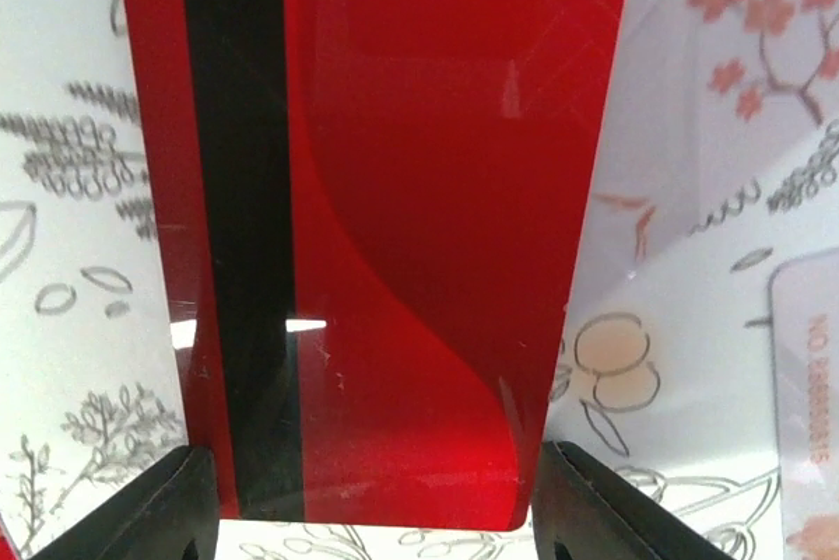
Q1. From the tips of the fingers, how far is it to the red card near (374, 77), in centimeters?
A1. Roughly 6.2 centimeters

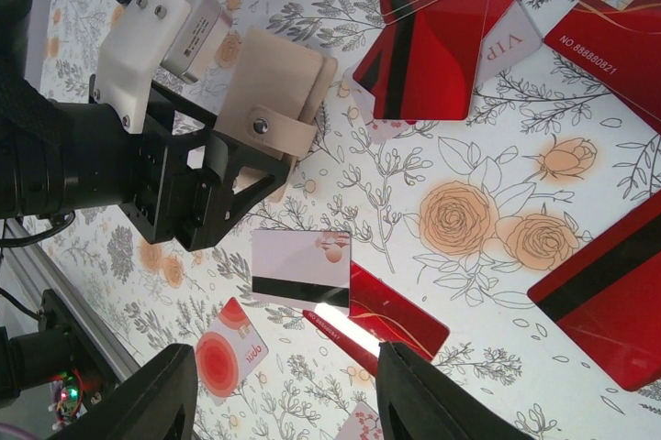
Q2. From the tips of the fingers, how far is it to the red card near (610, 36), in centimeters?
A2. Roughly 19.1 centimeters

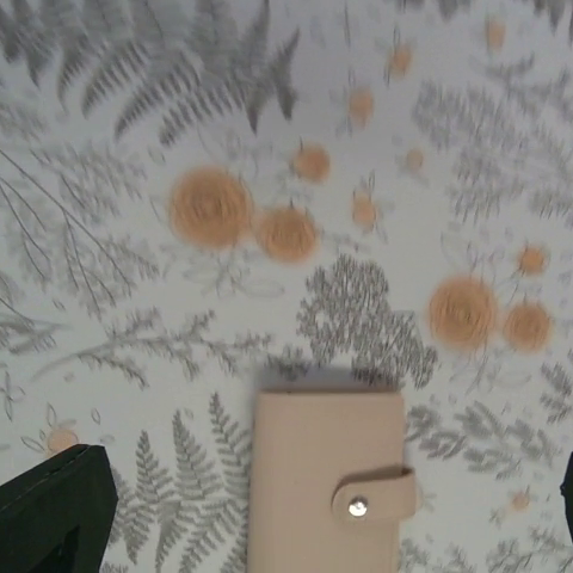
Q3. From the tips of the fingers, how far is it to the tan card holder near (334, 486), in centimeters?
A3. Roughly 17.1 centimeters

